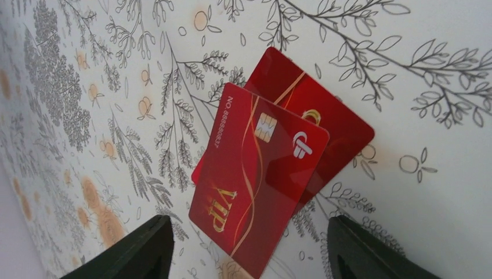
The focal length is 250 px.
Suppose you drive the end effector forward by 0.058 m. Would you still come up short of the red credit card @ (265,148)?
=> No.
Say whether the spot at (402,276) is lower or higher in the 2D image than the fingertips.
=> The spot at (402,276) is lower in the 2D image.
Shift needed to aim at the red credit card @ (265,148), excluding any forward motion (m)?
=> I'd say 0.006 m to the right and 0.020 m up.
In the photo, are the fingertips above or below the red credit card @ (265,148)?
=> In the photo, the fingertips are below the red credit card @ (265,148).
